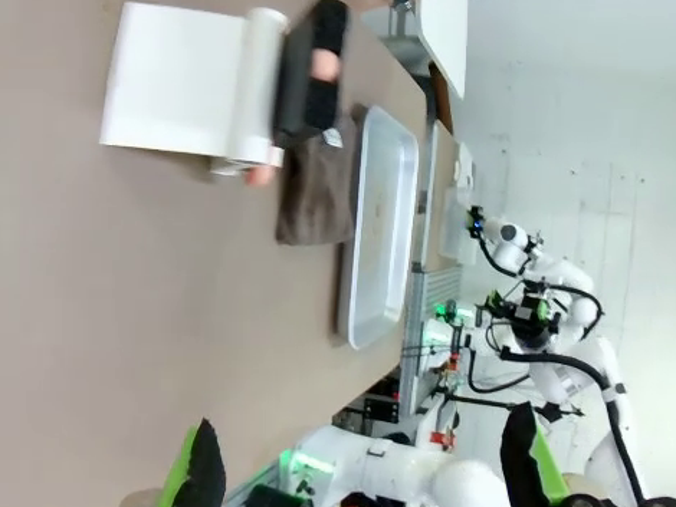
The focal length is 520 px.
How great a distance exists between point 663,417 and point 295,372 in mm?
3580

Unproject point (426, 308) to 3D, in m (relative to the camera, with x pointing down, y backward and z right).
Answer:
(0.224, -2.126, 0.365)

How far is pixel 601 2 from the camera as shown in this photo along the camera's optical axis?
302.4 centimetres

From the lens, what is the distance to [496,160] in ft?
11.700

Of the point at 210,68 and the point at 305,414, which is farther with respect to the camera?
the point at 305,414

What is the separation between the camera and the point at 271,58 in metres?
0.334

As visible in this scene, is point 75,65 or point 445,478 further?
point 445,478

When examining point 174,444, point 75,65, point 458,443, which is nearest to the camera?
point 75,65

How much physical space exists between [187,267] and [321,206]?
23.5cm

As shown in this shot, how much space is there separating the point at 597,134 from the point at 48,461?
370.6cm

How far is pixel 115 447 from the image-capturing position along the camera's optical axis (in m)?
0.350

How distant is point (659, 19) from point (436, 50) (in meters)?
2.717

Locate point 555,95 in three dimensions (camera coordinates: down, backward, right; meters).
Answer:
(-1.114, -3.357, 1.540)

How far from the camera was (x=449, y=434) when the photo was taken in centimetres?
258.6

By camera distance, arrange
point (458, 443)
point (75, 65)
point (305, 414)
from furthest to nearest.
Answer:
point (458, 443) > point (305, 414) > point (75, 65)

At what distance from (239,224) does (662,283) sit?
138.73 inches

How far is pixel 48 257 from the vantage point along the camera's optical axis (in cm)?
28.5

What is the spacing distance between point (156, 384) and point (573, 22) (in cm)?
377.5

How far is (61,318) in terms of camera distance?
0.298 m

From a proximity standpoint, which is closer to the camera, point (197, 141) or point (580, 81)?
point (197, 141)

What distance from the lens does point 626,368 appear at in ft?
10.611

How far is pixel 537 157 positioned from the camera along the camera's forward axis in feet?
11.300

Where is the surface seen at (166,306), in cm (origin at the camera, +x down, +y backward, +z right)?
(4.2, -39.7, -13.6)
